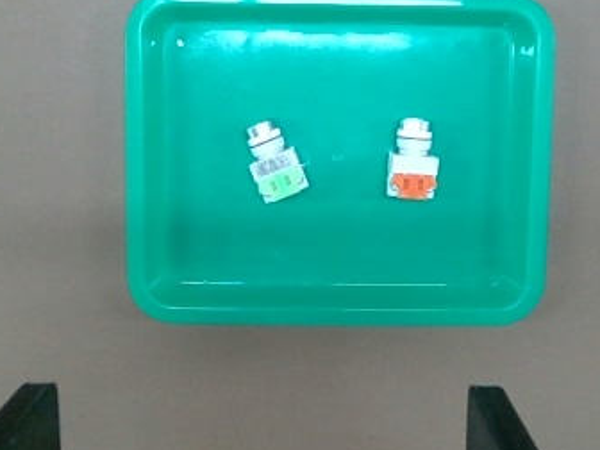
Input: What's the left-right and up-down distance between where the gripper is pointing and the green tray near column 333, row 65 (centimeters)?
Output: 2.9 cm to the right, 8.8 cm up
Input: Would the green tray near column 333, row 65 remain out ahead of the end effector after it moves 30 cm forward?
Output: yes
